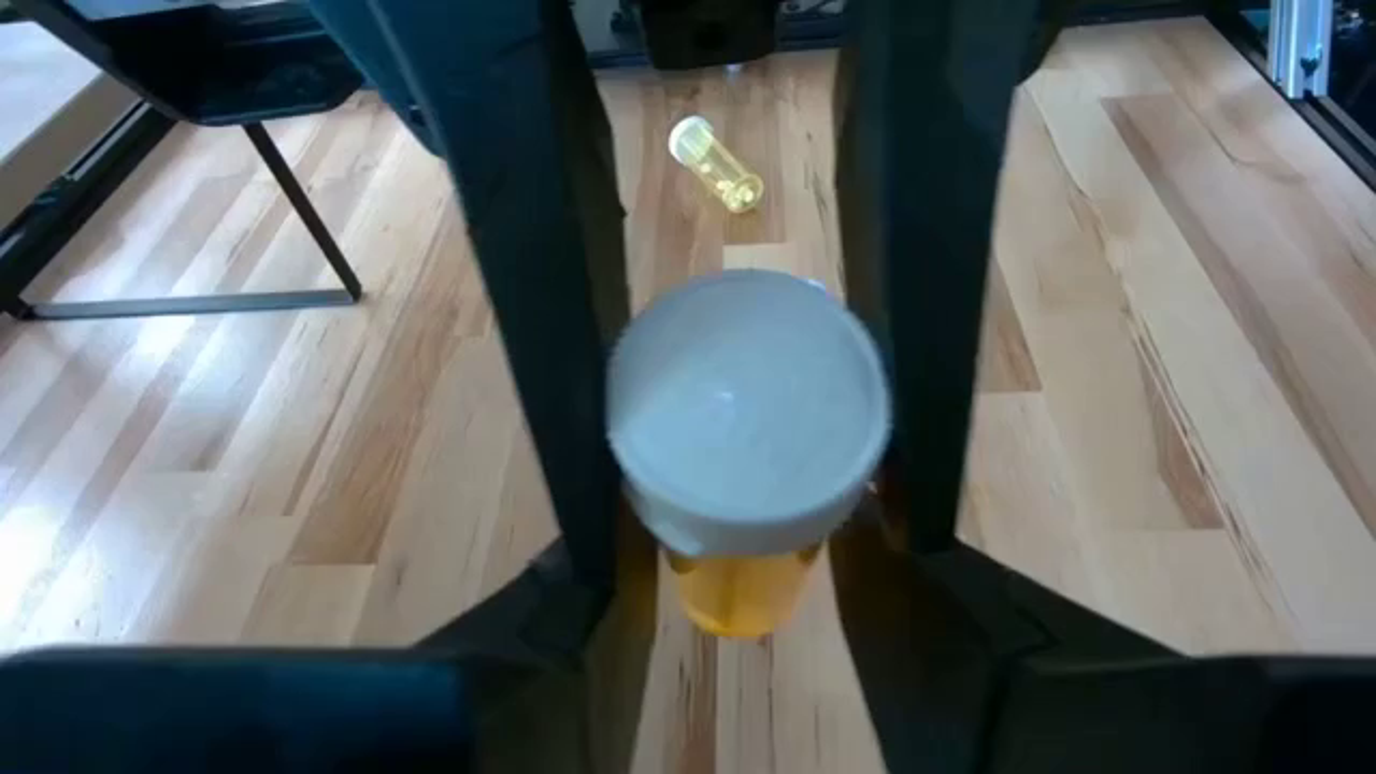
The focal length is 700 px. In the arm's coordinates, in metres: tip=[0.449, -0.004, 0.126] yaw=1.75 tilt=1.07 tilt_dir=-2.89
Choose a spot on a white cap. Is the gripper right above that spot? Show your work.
White cap: at (747, 388)
Where the gripper would land: (756, 514)
Gap right in the picture ≈ 0.001 m
Gap up in the picture ≈ -0.013 m (measured in the arm's xy plane; from this camera angle, the point appears above the landing spot)
Picture right, in the arm's axes = (cos(yaw), sin(yaw)) = (cos(1.75), sin(1.75)) = (-0.178, 0.984)
Picture up, in the arm's axes = (-sin(yaw), cos(yaw)) = (-0.984, -0.178)
Move = gap right × picture right + gap up × picture up = 0.001 × (-0.178, 0.984) + (-0.013) × (-0.984, -0.178) = (0.013, 0.003) m
Target = tip + move = (0.449, -0.004) + (0.013, 0.003) = (0.462, -0.001) m
Distance to move = √(0.013² + 0.003²) = 0.013 m
Lined up (within 0.02 m)? 0.013 < 0.02, so yes
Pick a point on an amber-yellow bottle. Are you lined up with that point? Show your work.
Amber-yellow bottle: at (699, 151)
Where the gripper would land: (756, 514)
Gap right in the picture ≈ -0.021 m
Gap up in the picture ≈ 0.301 m
Picture right, in the arm's axes = (cos(yaw), sin(yaw)) = (cos(1.75), sin(1.75)) = (-0.178, 0.984)
Picture up, in the arm's axes = (-sin(yaw), cos(yaw)) = (-0.984, -0.178)
Move = gap right × picture right + gap up × picture up = -0.021 × (-0.178, 0.984) + 0.301 × (-0.984, -0.178) = (-0.292, -0.074) m
Target = tip + move = (0.449, -0.004) + (-0.292, -0.074) = (0.157, -0.078) m
Distance to move = √((-0.292)² + (-0.074)²) = 0.301 m
Lined up (within 0.02 m)? 0.301 ≥ 0.02, so no
